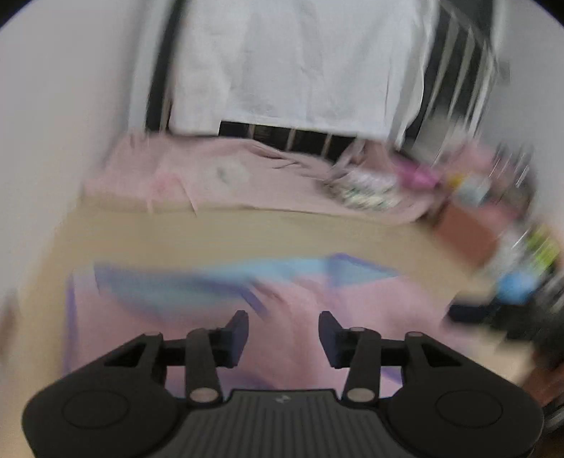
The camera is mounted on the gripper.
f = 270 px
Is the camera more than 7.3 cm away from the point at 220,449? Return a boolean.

False

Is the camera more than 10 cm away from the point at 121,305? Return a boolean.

True

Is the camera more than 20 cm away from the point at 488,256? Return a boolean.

True

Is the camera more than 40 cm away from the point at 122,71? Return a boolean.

True

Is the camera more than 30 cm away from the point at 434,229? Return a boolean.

True

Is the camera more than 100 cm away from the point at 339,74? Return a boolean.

False

